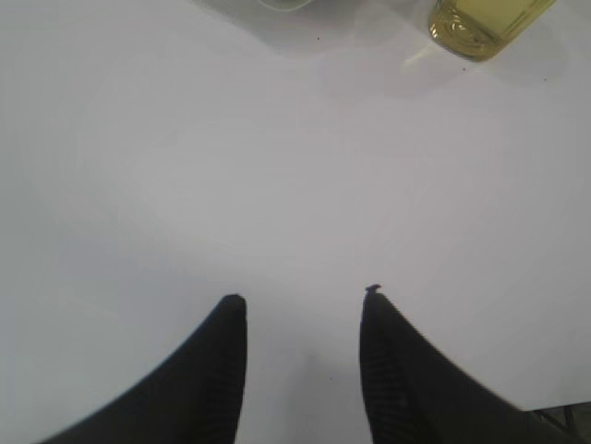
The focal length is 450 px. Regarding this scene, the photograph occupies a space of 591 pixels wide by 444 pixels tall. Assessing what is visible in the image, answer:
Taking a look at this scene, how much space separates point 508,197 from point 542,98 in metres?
0.084

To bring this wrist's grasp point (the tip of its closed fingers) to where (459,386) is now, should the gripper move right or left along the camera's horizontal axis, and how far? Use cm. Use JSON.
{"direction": "right", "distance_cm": 2.5}

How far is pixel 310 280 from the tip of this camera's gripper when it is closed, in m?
0.203

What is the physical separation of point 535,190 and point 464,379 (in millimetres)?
308

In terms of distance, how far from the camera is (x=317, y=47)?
0.344 meters

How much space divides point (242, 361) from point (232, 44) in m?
0.278

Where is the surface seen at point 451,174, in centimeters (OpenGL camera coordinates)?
(11.6, 2.4, -34.1)

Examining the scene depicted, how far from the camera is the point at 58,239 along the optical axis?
311 mm

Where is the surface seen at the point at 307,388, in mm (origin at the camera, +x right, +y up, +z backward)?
(7, -124, -313)

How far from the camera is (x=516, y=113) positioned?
35.2cm

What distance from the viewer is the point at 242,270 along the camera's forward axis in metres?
0.319

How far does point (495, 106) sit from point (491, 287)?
137mm

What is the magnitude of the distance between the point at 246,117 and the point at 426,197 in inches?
5.72

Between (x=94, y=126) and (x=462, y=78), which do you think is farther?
(x=462, y=78)

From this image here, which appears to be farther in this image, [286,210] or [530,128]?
[530,128]

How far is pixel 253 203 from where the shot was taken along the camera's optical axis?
32.5cm

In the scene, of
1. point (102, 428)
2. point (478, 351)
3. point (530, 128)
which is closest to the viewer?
point (102, 428)

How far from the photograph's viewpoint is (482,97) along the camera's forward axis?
1.152 ft

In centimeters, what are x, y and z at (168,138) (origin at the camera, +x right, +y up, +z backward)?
(-9.1, 4.9, -32.5)

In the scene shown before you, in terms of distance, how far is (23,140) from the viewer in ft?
1.038

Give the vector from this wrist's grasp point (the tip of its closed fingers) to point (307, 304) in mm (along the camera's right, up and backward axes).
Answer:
(5, -37, -199)

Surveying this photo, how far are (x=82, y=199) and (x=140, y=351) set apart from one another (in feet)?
0.365

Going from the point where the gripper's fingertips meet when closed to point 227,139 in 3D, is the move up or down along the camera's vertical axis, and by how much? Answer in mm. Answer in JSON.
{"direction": "up", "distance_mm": 81}

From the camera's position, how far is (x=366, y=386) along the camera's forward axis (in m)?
0.113

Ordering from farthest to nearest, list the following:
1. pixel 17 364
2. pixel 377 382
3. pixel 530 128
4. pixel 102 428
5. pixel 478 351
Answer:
1. pixel 530 128
2. pixel 478 351
3. pixel 17 364
4. pixel 377 382
5. pixel 102 428

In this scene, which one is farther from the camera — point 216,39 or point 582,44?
point 582,44

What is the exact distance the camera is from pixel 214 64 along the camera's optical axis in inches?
13.18
